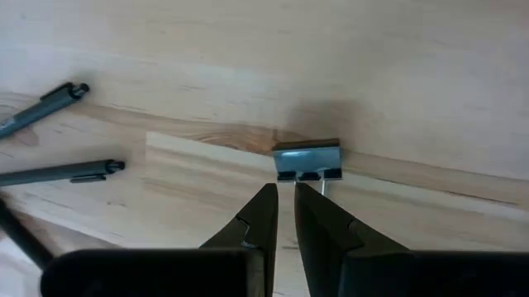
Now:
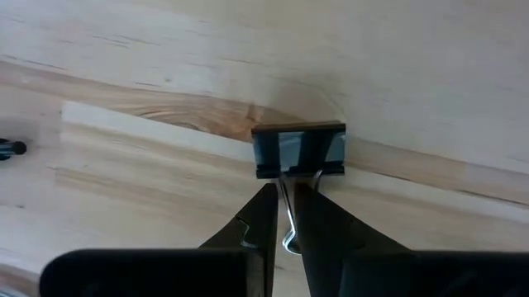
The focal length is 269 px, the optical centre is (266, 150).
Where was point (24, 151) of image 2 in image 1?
[123, 167]
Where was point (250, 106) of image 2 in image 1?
[274, 131]
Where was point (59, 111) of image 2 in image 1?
[144, 139]
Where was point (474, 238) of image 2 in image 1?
[463, 231]
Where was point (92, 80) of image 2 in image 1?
[165, 116]
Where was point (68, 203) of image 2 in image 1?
[152, 203]
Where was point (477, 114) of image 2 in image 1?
[457, 129]
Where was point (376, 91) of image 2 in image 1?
[371, 114]
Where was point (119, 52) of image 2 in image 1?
[182, 96]
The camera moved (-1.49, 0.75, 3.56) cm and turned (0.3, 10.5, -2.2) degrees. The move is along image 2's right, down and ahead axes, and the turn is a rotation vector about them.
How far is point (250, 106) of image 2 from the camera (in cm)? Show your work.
In image 1: (274, 131)
Lens distortion: small
Without the rotation = (274, 131) rotated by (-0.3, -10.5, 2.2) degrees = (225, 132)
Parallax in y = 132 - 106 = 26 px
Pixels from centre = 132 - 150 = -18 px
Depth = (focal length · move down - pixels from centre · move ahead) / parallax = (269 · 0.75 - (-18) · 3.56) / 26 = (201.75 - (-64.08)) / 26 = 265.83 / 26 = 10.2 cm
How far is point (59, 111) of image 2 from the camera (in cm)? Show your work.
In image 1: (144, 139)
Lens distortion: small
Without the rotation = (144, 139) rotated by (-0.3, -10.5, 2.2) degrees = (79, 133)
Parallax in y = 133 - 111 = 22 px
Pixels from centre = 133 - 150 = -17 px
Depth = (focal length · move down - pixels from centre · move ahead) / parallax = (269 · 0.75 - (-17) · 3.56) / 22 = (201.75 - (-60.52)) / 22 = 262.27 / 22 = 11.9 cm
